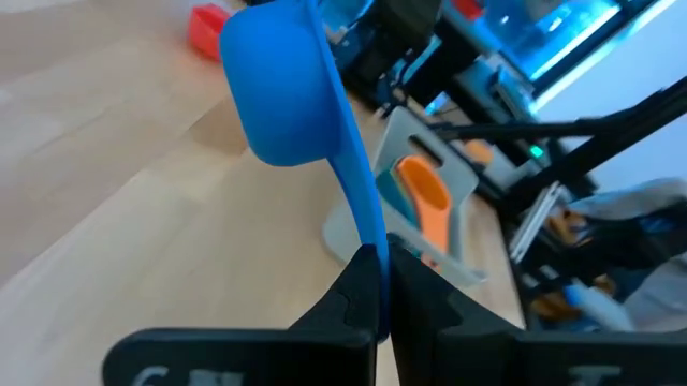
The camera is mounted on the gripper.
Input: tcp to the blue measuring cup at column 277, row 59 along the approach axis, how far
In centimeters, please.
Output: 4.0 centimeters
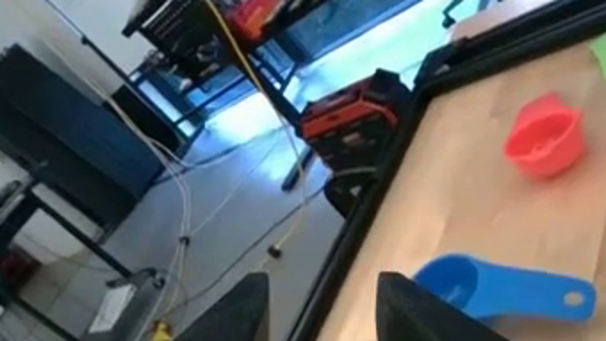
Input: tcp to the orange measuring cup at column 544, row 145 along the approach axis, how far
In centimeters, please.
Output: 35.8 centimeters
